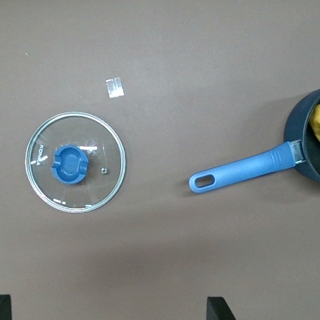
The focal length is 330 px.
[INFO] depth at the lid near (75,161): 51.8 centimeters
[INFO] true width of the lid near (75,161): 17.0 centimeters
